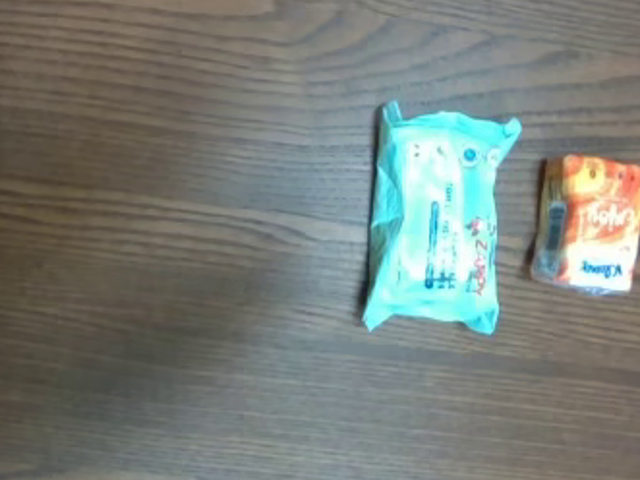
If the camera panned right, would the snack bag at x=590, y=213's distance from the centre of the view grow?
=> No.
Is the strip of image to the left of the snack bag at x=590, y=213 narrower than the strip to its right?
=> No.
